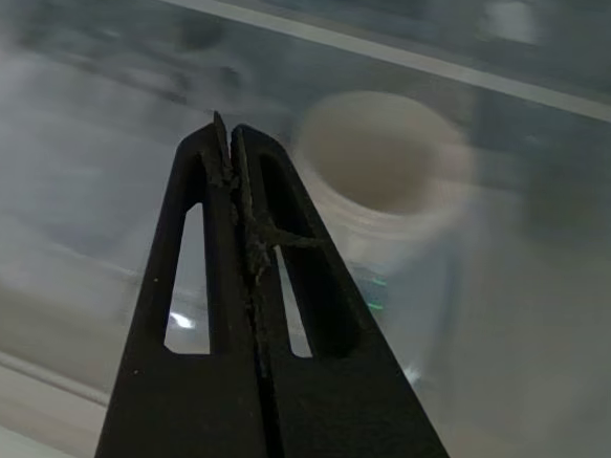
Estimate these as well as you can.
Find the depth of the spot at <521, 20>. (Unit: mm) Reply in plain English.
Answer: The estimated depth of the spot at <521, 20> from the camera is 339 mm.
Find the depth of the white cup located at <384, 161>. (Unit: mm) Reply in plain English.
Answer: The estimated depth of the white cup located at <384, 161> from the camera is 286 mm.
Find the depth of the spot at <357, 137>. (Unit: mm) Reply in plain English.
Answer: The estimated depth of the spot at <357, 137> from the camera is 290 mm.
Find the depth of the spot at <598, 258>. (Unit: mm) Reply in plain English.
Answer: The estimated depth of the spot at <598, 258> from the camera is 290 mm.
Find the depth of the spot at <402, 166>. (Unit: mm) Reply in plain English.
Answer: The estimated depth of the spot at <402, 166> from the camera is 286 mm.
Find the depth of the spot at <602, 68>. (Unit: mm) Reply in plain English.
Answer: The estimated depth of the spot at <602, 68> from the camera is 324 mm.
